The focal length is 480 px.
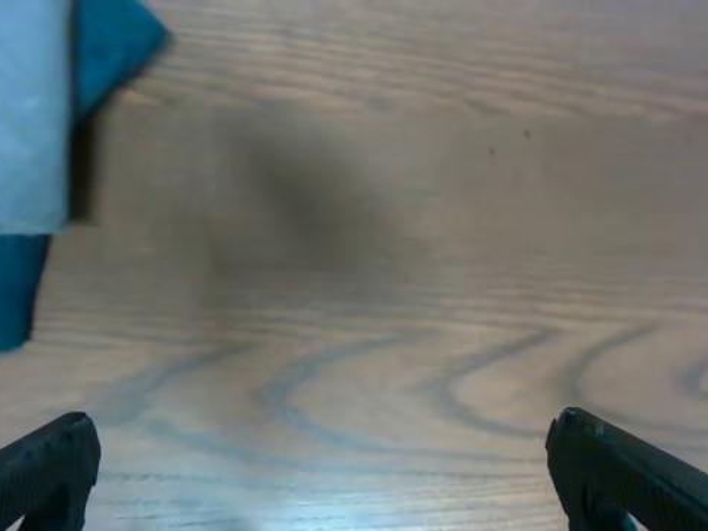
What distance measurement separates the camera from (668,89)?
441mm

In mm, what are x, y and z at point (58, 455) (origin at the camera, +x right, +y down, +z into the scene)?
(-51, 33, 78)

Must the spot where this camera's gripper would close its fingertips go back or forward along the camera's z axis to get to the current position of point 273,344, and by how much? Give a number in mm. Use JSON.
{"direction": "forward", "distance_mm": 220}

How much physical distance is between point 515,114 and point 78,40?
0.326 metres

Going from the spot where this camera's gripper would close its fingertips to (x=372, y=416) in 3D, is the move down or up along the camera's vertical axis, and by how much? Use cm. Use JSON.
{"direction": "down", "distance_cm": 6.5}

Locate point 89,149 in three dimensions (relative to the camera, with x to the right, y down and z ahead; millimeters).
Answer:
(-188, -82, 328)

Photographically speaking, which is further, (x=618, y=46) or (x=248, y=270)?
(x=618, y=46)

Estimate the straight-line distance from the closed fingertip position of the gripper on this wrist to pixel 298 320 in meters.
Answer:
0.229

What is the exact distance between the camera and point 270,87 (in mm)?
369

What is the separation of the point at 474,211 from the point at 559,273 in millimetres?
79

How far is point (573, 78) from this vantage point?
0.425 m

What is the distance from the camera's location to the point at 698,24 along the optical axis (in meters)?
0.472

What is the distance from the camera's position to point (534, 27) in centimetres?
43.4

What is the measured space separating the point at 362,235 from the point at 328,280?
4.3 cm

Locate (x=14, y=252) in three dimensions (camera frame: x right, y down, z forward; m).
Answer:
(-0.203, -0.008, 0.271)

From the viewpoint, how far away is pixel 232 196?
1.108 ft

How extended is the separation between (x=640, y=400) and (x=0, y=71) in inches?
17.87

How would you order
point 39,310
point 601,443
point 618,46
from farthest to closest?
point 618,46, point 39,310, point 601,443

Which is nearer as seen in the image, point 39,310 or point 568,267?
point 39,310

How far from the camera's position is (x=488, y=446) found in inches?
12.67

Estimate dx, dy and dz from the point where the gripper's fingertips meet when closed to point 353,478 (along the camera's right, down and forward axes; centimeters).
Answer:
(0.6, 10.0, 20.5)

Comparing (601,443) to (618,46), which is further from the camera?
(618,46)

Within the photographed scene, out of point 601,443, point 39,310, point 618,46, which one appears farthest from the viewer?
point 618,46

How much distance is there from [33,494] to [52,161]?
238 millimetres

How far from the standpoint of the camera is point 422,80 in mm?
396

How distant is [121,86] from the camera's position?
0.347m

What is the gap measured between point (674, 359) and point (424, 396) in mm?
196
